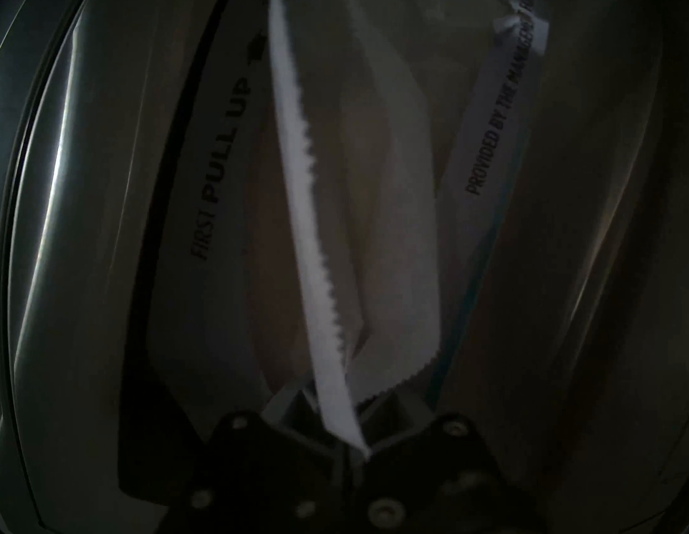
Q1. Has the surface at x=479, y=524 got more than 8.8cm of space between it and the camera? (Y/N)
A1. N

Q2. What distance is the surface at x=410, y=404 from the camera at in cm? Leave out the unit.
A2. 7.9

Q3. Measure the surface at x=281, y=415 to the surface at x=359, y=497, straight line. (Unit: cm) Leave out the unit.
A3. 3.0

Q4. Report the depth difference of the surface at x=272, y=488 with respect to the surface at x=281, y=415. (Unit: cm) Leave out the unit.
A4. -2.2

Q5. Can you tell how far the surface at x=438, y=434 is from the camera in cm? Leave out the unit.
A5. 6.7

